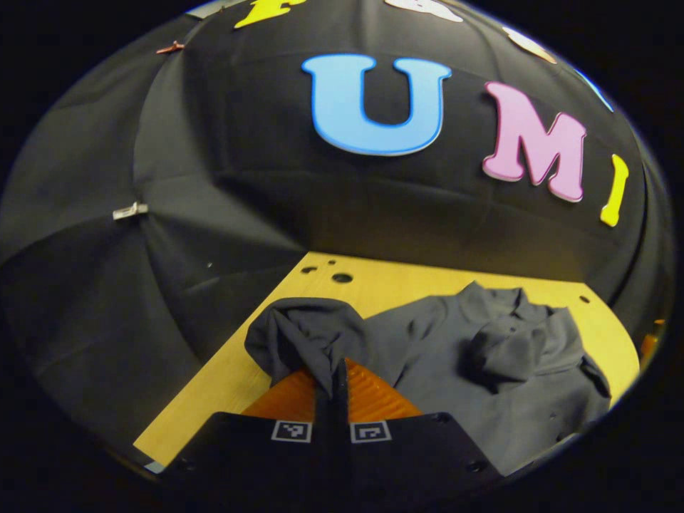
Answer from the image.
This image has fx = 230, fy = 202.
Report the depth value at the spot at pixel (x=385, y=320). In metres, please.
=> 0.41 metres.
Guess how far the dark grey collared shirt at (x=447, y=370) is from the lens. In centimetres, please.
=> 28 centimetres.
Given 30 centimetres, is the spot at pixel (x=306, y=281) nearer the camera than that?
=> No.
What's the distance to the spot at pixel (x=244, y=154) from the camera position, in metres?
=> 0.50 metres.
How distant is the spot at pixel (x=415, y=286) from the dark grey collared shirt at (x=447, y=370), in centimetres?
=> 31 centimetres.
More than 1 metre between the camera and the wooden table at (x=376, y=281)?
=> No.
